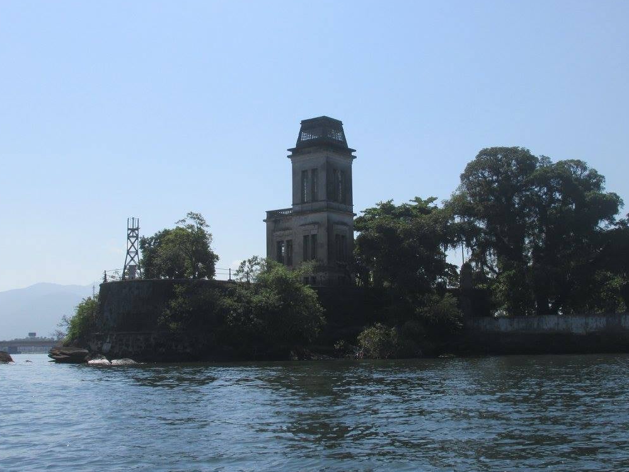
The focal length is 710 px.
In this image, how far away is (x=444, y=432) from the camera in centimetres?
1838

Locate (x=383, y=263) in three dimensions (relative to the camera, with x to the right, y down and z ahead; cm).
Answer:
(595, 239, 6111)

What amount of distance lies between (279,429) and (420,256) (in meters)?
42.7

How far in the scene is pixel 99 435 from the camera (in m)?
19.3

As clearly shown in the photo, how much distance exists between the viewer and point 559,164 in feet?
204

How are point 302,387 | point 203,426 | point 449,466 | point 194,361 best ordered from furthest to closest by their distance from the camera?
point 194,361
point 302,387
point 203,426
point 449,466

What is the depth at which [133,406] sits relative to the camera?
82.6ft

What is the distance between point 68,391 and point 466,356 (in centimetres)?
3363

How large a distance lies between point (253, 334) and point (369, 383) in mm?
24046

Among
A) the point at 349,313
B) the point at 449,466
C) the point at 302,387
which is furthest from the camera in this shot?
the point at 349,313

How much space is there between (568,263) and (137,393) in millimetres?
41013

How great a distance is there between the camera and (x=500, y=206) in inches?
2455

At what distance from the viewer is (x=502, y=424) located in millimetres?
19299

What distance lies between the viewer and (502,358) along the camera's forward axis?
174 ft

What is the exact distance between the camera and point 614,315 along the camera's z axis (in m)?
57.0

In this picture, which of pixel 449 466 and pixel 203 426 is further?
pixel 203 426

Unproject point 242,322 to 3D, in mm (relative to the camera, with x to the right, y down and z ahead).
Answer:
(-5561, 6761, 54901)

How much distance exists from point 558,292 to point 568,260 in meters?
2.78

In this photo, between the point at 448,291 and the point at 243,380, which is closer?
the point at 243,380

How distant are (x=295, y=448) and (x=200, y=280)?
41475mm

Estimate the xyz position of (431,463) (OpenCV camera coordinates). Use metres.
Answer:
(2.43, 4.73, 14.75)

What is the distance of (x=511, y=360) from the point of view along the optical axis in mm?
49810
